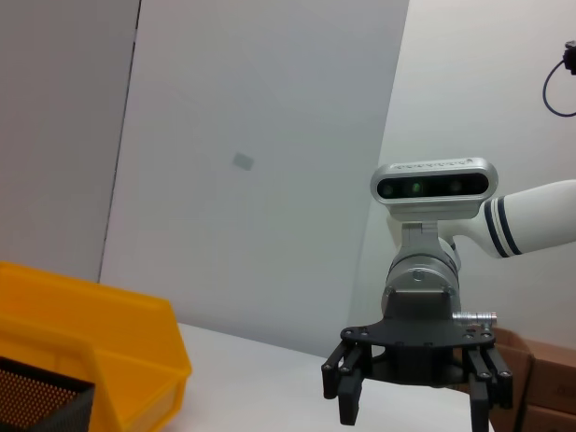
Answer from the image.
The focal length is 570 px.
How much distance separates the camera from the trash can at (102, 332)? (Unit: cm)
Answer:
53.5 centimetres
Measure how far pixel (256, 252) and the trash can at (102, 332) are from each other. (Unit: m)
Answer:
0.372 metres
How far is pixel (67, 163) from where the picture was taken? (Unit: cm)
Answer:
76.8 centimetres
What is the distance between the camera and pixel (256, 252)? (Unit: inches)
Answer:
34.7 inches
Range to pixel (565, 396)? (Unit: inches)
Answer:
61.1 inches
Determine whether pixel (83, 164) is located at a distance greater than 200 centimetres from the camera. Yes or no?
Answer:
No
